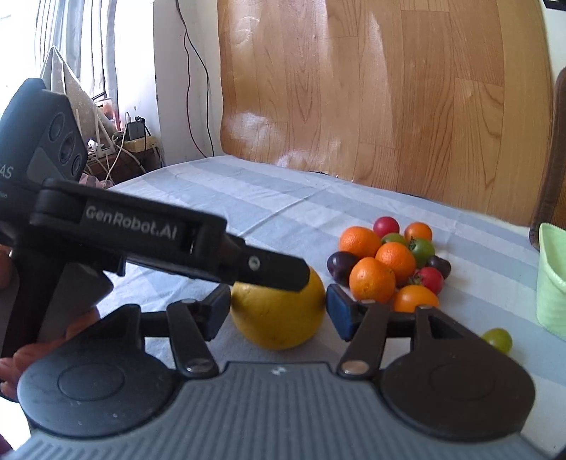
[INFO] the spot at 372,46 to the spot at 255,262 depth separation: 0.252 metres
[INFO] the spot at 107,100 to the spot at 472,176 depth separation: 0.423 metres
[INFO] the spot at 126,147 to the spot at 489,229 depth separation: 0.334 metres
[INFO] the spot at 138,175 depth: 0.686 metres
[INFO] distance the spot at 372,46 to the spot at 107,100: 0.920 metres
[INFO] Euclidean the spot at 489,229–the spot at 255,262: 0.386 metres
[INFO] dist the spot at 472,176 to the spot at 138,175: 0.807 metres
